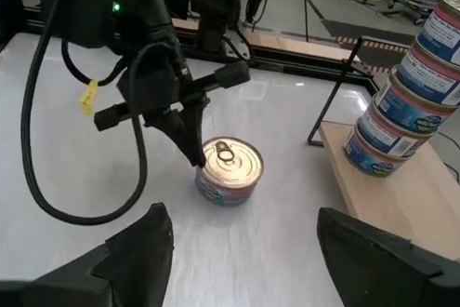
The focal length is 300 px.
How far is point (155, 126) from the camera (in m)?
0.31
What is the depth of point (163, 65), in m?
0.28
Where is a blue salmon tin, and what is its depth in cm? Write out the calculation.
Position in the image: (414, 113)
Edge pixels: (382, 87), (439, 124)
Size in the image = sqrt((439 - 382)^2 + (124 - 87)^2) = 68 px
Physical size: about 7.5 cm
Distance = focal length * physical size / size in the image = 300 * 7.5 / 68 = 33.1 cm
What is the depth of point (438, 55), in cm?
30.2
